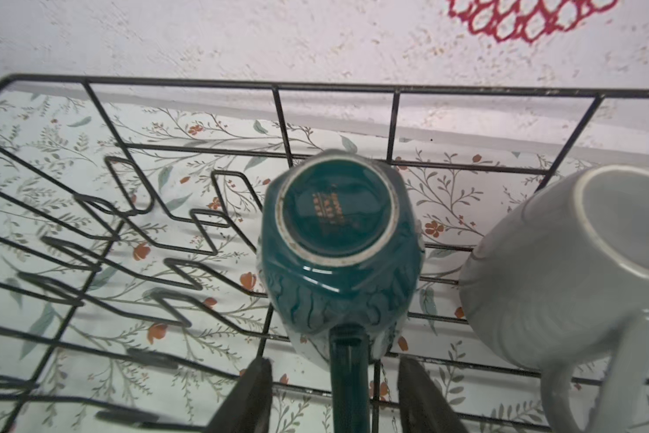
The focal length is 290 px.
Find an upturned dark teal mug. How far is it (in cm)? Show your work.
Location: (336, 270)
Opposite edges: (284, 327), (420, 272)
Size in pixels = √((420 - 284)² + (327 - 272)²) = 147 px
Physical size ≈ 5.6 cm
Depth = focal length × physical size / size in pixels = 290 × 5.6 / 147 = 11.0 cm
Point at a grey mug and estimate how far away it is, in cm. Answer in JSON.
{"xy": [577, 278], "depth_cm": 11.9}
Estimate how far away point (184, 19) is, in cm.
31.3
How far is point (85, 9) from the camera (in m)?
0.323
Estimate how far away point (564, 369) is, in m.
0.143
